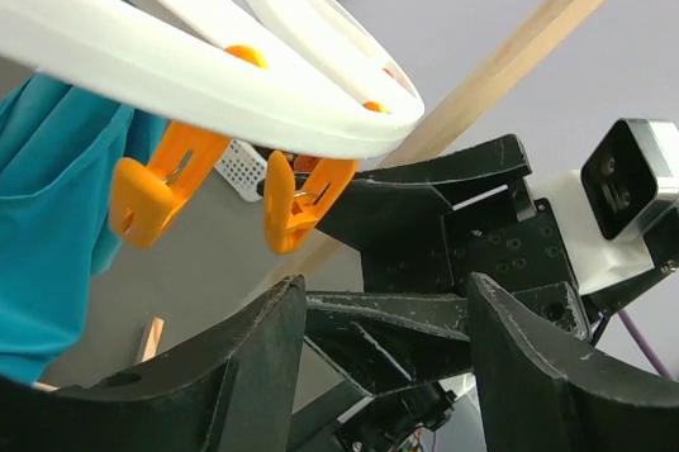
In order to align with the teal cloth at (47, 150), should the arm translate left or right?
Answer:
left
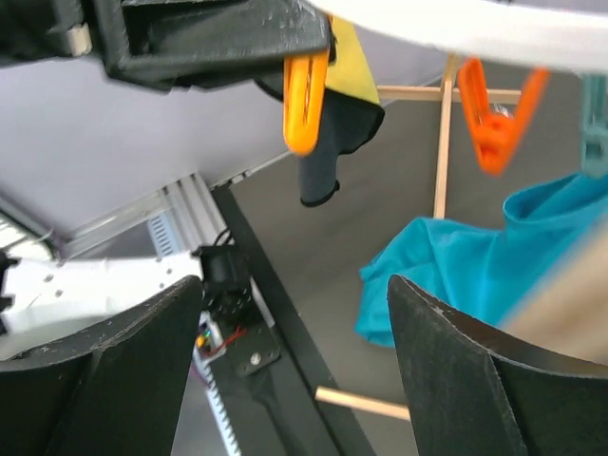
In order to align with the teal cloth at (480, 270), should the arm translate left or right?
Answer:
right
